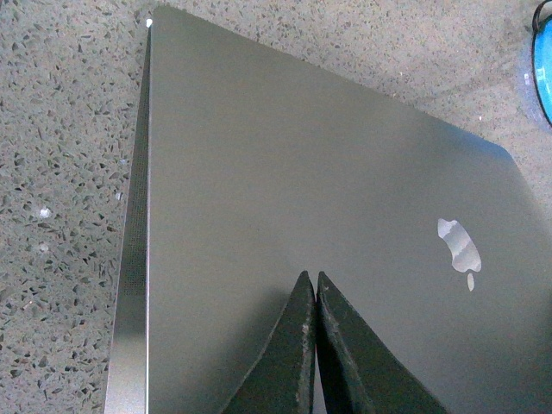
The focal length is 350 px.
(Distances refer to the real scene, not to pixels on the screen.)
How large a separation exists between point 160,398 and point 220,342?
0.018m

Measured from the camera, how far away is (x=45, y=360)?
0.385 feet

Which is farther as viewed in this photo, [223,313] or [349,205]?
[349,205]

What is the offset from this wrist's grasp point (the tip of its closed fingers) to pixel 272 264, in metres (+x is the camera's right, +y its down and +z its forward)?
(-0.010, -0.006, 0.002)

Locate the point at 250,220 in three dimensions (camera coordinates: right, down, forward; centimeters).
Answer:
(-0.8, 0.3, 10.6)

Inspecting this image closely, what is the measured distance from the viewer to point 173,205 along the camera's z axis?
0.097m

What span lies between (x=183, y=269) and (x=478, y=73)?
0.337 m

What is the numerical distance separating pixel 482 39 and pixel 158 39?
319 mm

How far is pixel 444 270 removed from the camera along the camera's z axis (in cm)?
14.3

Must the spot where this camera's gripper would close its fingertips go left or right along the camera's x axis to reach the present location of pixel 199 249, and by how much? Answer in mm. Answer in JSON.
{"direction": "left", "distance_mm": 30}

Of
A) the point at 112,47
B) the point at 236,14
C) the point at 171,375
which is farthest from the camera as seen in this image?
the point at 236,14

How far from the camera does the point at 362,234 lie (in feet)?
0.409

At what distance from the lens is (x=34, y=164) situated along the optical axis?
0.395 ft

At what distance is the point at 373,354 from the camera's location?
0.218 feet

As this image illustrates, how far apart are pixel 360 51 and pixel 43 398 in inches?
9.48

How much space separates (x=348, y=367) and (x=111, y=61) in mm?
141

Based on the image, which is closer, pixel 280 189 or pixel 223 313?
pixel 223 313

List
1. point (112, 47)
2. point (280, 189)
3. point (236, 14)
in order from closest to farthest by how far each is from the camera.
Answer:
point (280, 189), point (112, 47), point (236, 14)

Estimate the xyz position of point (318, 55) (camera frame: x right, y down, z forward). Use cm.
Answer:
(2.5, -9.3, 20.3)

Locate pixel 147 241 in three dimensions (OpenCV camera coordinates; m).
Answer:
(-0.033, 0.008, 0.090)

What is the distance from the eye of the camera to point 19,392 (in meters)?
0.113

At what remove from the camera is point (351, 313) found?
0.255 feet

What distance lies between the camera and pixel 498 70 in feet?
1.100

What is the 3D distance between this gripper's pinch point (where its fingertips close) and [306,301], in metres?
0.021

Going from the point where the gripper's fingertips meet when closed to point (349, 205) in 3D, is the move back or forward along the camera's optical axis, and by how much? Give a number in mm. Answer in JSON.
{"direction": "forward", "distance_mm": 26}

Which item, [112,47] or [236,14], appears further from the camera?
[236,14]

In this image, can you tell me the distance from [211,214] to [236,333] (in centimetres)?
3.4
